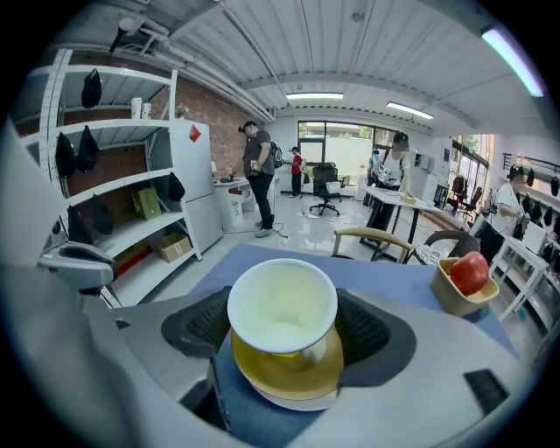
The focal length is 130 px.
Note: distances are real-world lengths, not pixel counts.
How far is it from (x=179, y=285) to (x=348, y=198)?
15.430ft

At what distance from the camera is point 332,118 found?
11.440ft

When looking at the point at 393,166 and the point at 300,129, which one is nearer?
the point at 393,166

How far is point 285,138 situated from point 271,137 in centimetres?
48.7

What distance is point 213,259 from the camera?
4.774 ft

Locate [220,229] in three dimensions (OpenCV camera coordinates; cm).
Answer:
(-88.7, 5.9, 179.7)

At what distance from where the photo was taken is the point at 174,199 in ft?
3.25

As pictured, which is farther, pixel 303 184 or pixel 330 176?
pixel 303 184

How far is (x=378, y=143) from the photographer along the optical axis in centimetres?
347.1

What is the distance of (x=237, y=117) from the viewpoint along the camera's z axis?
99.58 inches

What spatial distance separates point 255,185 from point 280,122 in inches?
142.97

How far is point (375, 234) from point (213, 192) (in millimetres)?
1736

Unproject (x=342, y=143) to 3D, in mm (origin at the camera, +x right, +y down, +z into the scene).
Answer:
(2032, -2805, 3835)

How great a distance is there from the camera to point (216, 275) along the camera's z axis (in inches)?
9.16

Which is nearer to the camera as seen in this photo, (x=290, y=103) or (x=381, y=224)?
(x=381, y=224)

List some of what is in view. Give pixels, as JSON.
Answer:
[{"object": "yellow bowl", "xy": [288, 372]}, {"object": "cup", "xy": [283, 306]}]

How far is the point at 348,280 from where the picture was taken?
8.66 inches

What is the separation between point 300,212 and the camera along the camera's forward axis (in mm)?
2902
